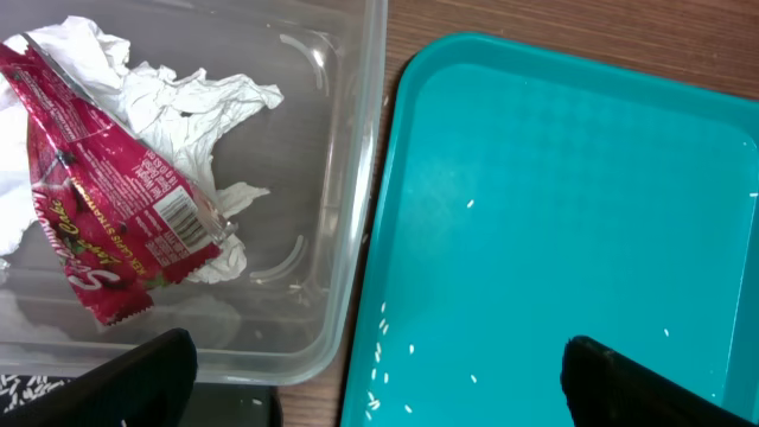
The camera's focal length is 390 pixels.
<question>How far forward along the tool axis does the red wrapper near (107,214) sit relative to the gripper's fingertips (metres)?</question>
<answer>0.091</answer>
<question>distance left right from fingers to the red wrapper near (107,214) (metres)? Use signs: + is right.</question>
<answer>-0.128</answer>
